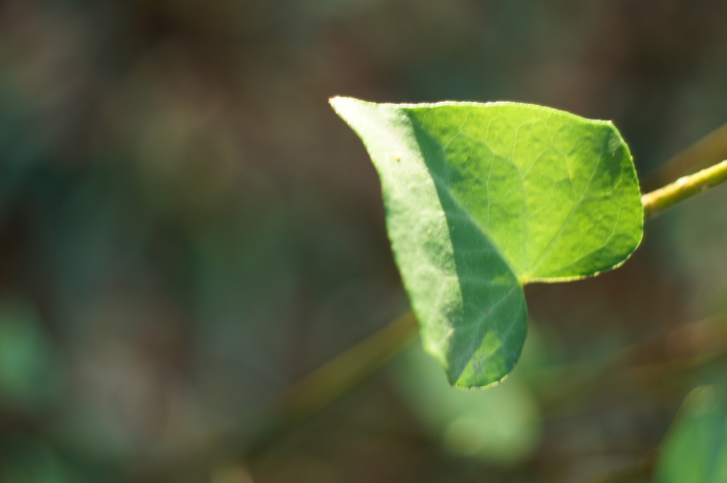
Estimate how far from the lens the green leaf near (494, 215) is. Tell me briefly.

Depth: 103 mm.

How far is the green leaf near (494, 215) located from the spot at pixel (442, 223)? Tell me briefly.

About 10 mm.

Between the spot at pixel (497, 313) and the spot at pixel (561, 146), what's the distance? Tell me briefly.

About 23 mm apart.

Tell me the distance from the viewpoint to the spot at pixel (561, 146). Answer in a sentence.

The spot at pixel (561, 146) sits about 101 mm away.

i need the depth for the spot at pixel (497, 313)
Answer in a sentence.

I'd estimate 102 mm.

